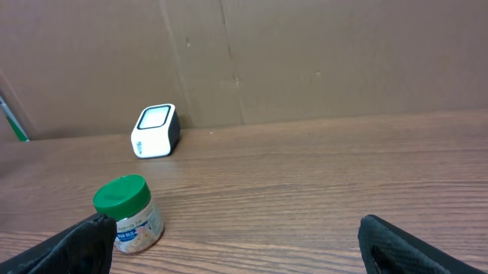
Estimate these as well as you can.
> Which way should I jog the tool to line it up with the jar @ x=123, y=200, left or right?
Left
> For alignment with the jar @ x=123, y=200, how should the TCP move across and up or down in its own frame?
Left: 14.3 centimetres, down: 12.2 centimetres
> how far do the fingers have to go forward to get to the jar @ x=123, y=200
16.4 centimetres
